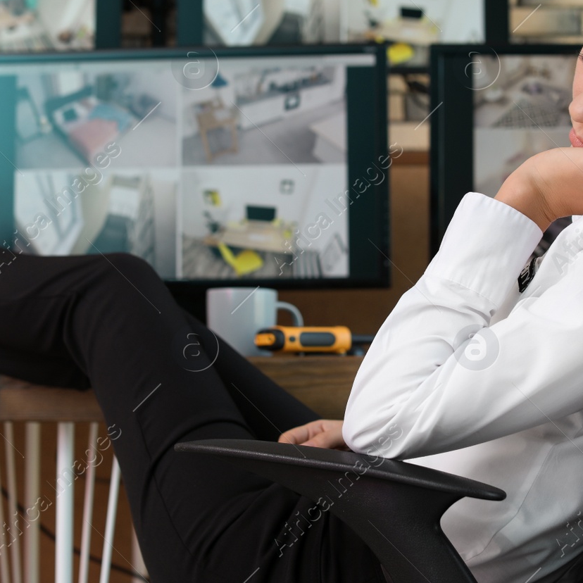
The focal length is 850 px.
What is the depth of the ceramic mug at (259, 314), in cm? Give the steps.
Endpoints: (207, 321), (303, 321)
Physical size ≈ 15.7 cm
Size in pixels = 303 - 207 = 96 px
Distance from the camera = focal length * physical size / size in pixels = 850 * 15.7 / 96 = 139.0 cm
